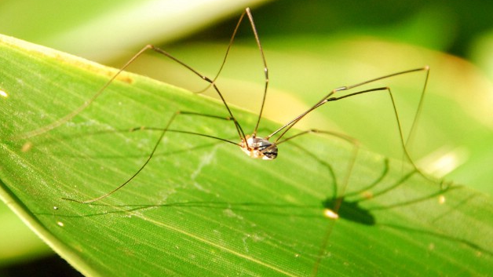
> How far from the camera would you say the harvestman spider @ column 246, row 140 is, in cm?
about 11.0 cm
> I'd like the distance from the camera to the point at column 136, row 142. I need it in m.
about 0.101 m
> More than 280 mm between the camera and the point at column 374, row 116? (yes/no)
no
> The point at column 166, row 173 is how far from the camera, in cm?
about 10.0 cm
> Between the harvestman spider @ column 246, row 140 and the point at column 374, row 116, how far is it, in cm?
about 6.1 cm
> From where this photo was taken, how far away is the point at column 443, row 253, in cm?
about 10.3 cm
